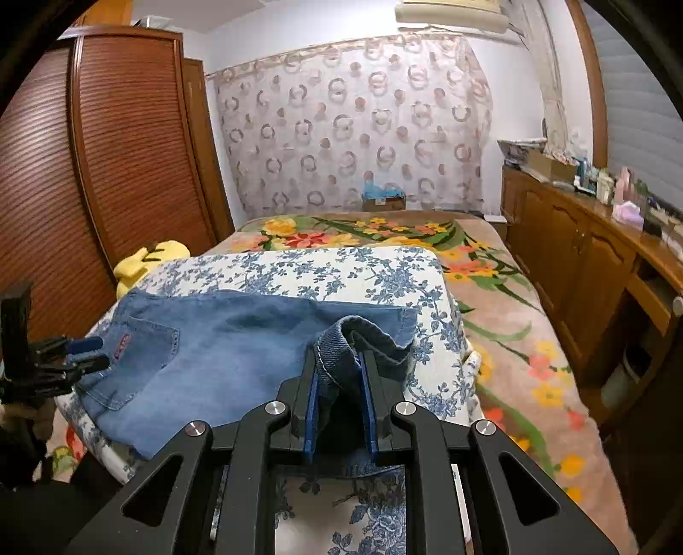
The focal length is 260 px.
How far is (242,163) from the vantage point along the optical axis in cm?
206.7

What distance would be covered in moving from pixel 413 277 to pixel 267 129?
2.139 meters

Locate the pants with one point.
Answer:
(222, 354)

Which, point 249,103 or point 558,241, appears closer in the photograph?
point 558,241

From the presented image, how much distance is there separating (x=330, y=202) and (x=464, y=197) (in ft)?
3.665

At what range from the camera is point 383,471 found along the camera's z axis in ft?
0.537

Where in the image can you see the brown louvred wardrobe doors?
(106, 170)

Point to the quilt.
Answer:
(307, 268)

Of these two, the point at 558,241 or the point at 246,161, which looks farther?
the point at 246,161

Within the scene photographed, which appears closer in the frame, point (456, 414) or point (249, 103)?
point (456, 414)

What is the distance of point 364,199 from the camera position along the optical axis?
1.950m

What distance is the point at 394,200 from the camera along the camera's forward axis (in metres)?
1.852

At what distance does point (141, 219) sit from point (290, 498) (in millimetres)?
1226

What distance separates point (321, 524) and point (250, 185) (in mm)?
2472

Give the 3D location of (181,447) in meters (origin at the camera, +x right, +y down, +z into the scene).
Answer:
(-0.044, 0.043, 0.057)

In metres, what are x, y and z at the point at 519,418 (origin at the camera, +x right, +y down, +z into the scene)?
(0.361, 0.245, 0.399)

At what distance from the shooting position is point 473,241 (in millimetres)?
1133

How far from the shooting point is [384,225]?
1354 millimetres

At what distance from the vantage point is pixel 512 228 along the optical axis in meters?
1.662

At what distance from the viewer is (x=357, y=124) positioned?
1760 mm
